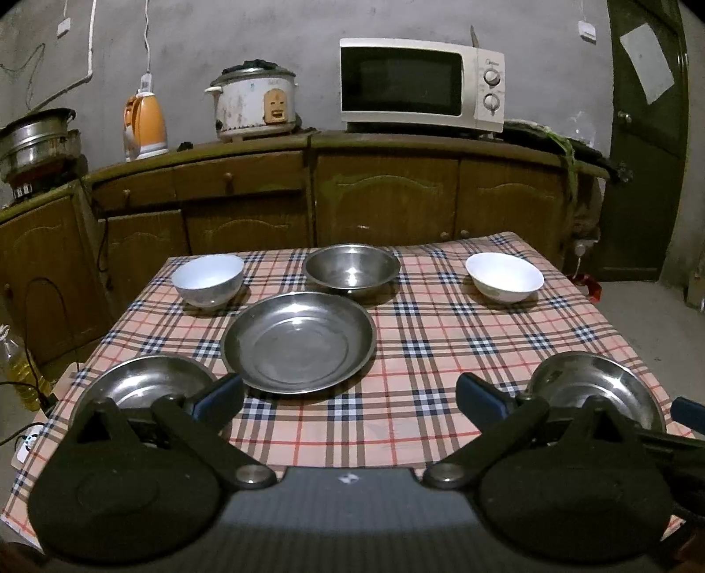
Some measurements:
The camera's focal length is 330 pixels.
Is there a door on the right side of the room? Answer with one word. Yes
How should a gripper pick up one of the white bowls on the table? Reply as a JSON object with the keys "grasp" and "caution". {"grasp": "pinch the rim with one finger inside and one outside", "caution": "grip gently and keep it level, as it may be breakable"}
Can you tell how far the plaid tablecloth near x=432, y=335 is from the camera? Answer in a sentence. The photo places the plaid tablecloth near x=432, y=335 at a depth of 474 millimetres.
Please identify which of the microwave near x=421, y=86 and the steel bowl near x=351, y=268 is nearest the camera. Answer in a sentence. Of the microwave near x=421, y=86 and the steel bowl near x=351, y=268, the camera is closer to the steel bowl.
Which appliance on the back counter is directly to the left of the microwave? The rice cooker
